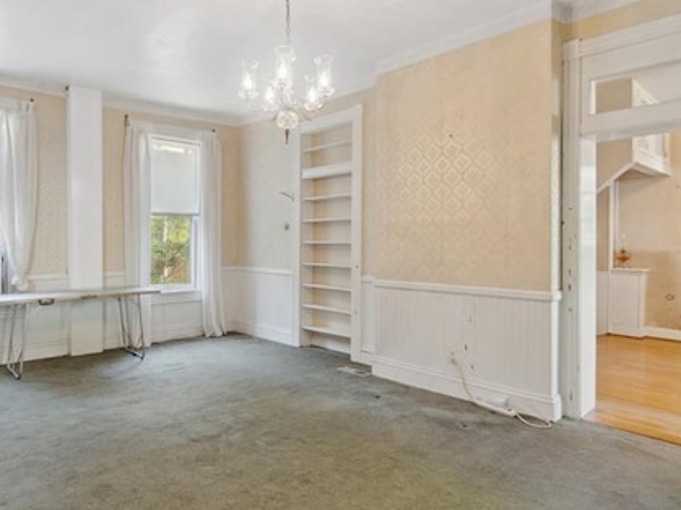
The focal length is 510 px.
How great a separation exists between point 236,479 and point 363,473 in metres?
0.70

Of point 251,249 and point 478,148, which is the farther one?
point 251,249

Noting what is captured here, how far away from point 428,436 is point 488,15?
122 inches

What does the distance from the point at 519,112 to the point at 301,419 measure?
278cm

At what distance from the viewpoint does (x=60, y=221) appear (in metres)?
5.26

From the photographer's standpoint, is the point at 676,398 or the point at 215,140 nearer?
the point at 676,398

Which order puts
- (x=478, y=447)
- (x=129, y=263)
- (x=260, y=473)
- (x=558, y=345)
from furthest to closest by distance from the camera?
(x=129, y=263) > (x=558, y=345) > (x=478, y=447) > (x=260, y=473)

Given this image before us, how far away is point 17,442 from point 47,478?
0.63 m

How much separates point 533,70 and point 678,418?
2710 mm

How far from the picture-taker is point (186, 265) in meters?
6.59

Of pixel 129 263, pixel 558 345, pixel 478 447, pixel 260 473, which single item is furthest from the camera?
pixel 129 263

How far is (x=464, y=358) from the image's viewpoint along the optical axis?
4301 mm

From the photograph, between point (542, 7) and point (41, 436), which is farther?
point (542, 7)

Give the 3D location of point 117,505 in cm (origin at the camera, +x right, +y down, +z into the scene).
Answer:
(-108, 122, 236)

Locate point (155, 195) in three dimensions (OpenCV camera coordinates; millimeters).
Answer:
(-2361, -754, 6195)

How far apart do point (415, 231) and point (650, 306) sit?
4.51 metres

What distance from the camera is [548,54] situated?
380 cm

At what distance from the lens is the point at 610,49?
3743mm

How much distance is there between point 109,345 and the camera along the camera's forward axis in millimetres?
5726

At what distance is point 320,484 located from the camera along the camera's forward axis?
2.69 metres

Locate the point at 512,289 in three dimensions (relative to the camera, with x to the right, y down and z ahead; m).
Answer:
(1.28, 0.26, 4.02)

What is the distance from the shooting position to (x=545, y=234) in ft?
12.7

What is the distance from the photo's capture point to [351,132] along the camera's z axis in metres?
5.68
